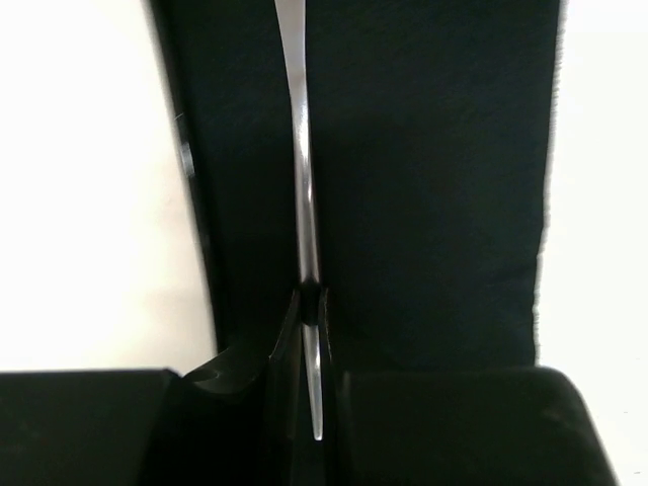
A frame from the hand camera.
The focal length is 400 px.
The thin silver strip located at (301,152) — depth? Approx. 13 cm
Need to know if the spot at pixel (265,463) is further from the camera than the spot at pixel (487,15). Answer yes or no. No
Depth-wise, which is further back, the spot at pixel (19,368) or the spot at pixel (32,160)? The spot at pixel (19,368)
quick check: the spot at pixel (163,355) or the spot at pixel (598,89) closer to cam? The spot at pixel (598,89)
